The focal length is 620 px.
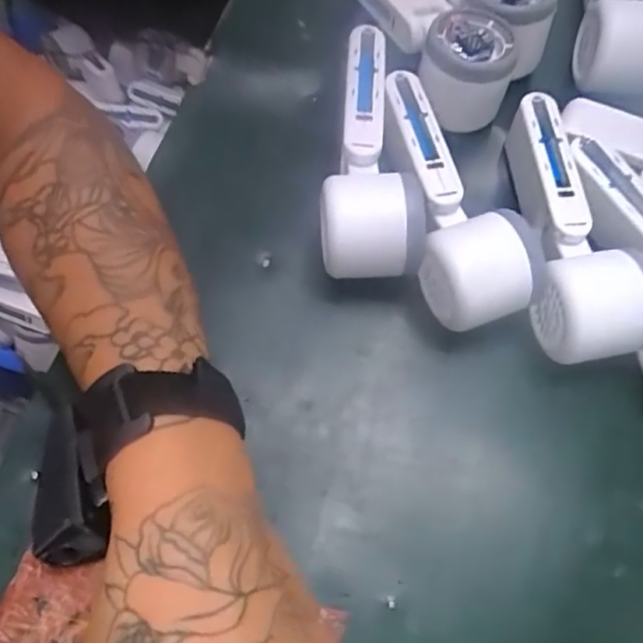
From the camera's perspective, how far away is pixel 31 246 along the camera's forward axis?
1.007 feet

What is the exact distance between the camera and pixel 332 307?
37.3 cm

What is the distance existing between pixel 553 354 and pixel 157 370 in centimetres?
22.1

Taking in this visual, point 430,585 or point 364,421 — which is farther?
point 364,421

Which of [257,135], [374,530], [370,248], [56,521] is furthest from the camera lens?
[257,135]

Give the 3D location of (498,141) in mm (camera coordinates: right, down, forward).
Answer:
(121, -122, 423)

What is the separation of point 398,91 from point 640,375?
224 millimetres

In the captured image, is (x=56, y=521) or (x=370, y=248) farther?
(x=370, y=248)

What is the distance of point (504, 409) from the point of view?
346mm

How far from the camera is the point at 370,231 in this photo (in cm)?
35.7

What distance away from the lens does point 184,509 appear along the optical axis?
9.24 inches

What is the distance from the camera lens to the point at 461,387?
1.158 feet

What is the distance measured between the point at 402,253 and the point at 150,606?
0.737 feet

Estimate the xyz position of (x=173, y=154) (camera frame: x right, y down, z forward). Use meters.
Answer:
(-0.096, -0.109, 0.417)

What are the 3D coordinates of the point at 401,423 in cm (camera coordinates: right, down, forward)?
(4.5, 5.8, 34.6)

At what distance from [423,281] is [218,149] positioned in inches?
6.57

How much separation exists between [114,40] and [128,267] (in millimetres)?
570

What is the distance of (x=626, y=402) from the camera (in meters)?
0.35

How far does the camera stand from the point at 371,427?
0.34m

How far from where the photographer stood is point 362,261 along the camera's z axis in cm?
36.5

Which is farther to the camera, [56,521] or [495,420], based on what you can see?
[495,420]

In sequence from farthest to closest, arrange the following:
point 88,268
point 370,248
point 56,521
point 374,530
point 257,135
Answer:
point 257,135
point 370,248
point 374,530
point 88,268
point 56,521

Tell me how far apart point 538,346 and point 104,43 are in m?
0.65
